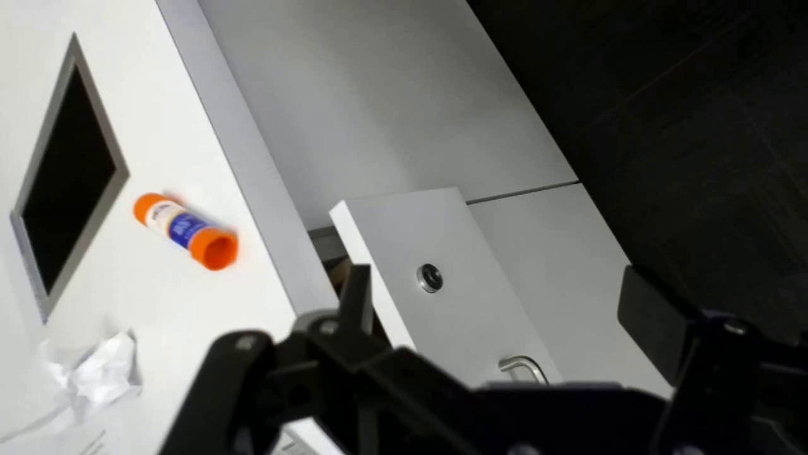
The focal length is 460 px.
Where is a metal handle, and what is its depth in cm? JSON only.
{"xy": [520, 361], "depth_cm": 35.0}
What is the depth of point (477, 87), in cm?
78.9
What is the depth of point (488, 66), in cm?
89.1
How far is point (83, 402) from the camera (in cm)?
43.9
